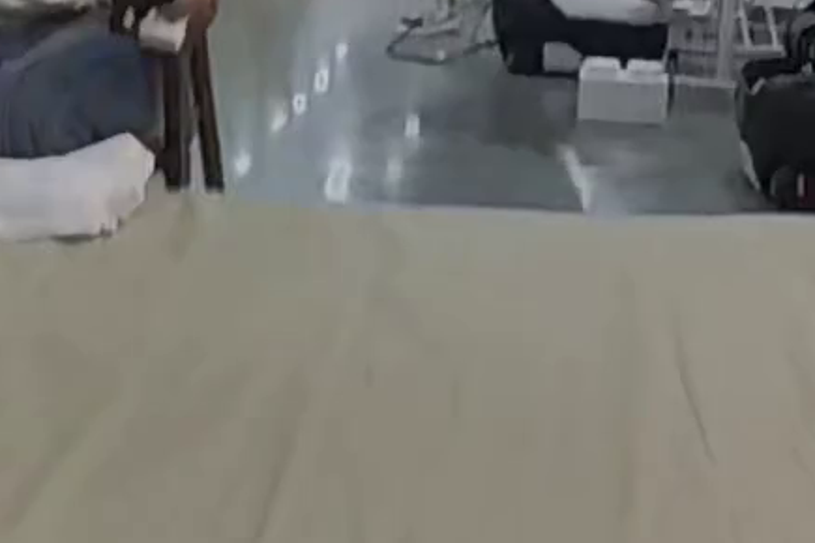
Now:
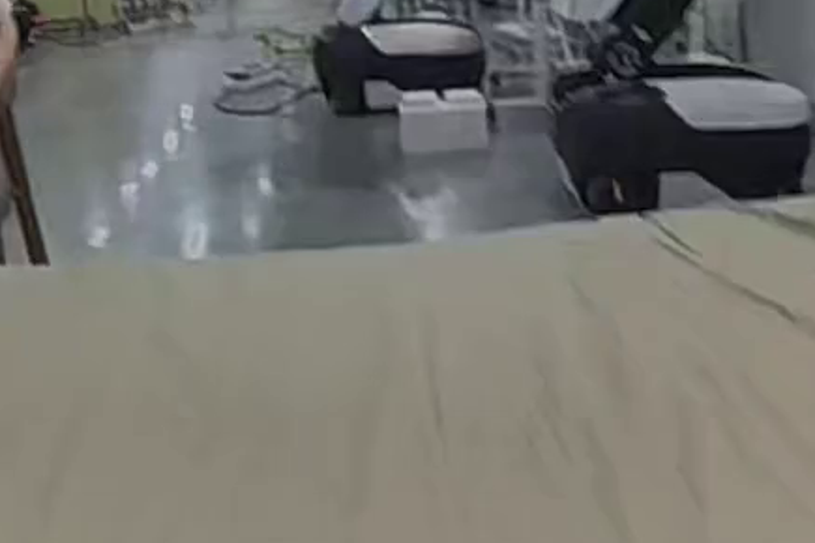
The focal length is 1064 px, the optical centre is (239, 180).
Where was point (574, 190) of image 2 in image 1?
[755, 178]
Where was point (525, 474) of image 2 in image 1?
[794, 487]
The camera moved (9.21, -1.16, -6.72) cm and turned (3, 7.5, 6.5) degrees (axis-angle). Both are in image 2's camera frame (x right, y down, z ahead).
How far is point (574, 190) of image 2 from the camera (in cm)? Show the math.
Same point in image 1: (755, 178)
Lens distortion: too large to triangulate
Depth ≈ 287.3 cm
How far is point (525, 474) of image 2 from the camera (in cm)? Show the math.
Same point in image 1: (794, 487)
Lens distortion: too large to triangulate
Depth ≈ 67.4 cm
